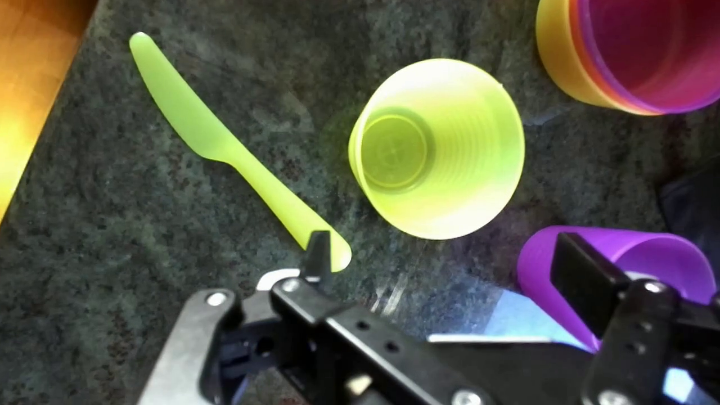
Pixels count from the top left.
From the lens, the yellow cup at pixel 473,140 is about 21.4 cm away.
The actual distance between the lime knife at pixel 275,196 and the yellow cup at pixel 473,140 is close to 11.6 cm.
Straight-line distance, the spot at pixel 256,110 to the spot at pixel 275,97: 1.4 cm.
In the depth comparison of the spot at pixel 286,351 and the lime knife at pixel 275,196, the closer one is the spot at pixel 286,351.
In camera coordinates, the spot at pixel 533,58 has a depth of 26.9 cm.
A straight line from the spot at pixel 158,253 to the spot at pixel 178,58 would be 11.0 cm long.
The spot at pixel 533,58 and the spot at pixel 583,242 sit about 16.8 cm from each other.
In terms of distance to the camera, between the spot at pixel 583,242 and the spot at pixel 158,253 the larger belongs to the spot at pixel 158,253.
